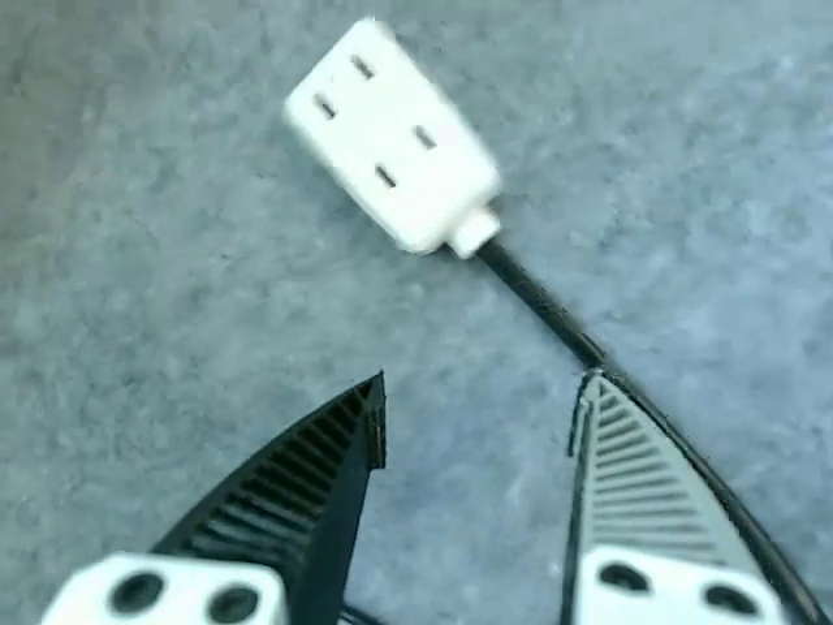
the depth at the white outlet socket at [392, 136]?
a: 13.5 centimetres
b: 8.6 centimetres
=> a
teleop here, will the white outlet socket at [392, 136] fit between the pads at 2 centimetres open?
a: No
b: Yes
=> a
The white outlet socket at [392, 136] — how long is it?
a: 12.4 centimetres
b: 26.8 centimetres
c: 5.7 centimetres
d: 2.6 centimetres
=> c
